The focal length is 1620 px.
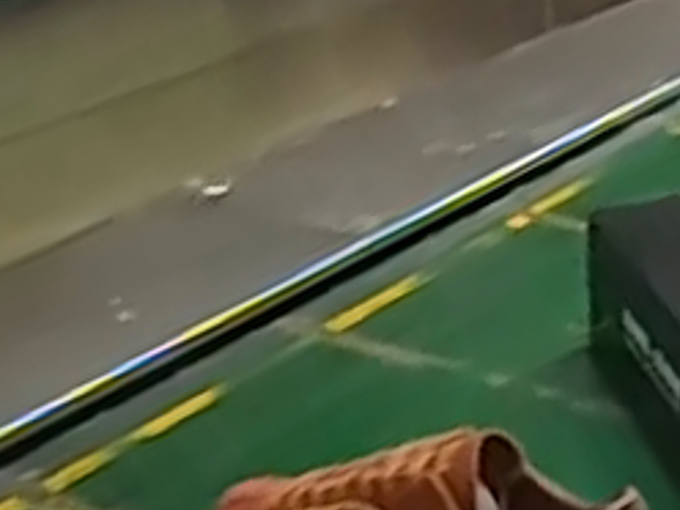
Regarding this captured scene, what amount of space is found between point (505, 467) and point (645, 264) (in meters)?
0.25

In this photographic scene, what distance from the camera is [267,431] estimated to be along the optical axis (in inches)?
45.37

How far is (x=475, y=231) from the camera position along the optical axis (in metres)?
1.48

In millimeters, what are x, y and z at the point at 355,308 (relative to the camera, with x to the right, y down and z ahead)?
(12, 43, 1298)

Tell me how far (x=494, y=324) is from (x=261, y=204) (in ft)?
1.10

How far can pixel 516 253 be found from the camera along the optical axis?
129.1 centimetres

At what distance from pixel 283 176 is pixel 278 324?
24.0 centimetres

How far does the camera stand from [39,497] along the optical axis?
1.07 meters

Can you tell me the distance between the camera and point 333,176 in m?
1.53

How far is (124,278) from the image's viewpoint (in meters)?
1.51

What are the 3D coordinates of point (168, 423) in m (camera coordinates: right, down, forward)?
(-0.123, 0.121, 1.173)

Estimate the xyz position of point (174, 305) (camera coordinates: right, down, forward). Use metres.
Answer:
(-0.153, 0.047, 1.504)

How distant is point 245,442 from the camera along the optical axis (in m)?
1.14

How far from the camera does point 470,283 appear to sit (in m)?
1.28

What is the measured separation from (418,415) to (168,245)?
44.2 centimetres

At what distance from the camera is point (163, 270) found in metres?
1.50

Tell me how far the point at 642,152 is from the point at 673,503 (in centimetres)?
71.9
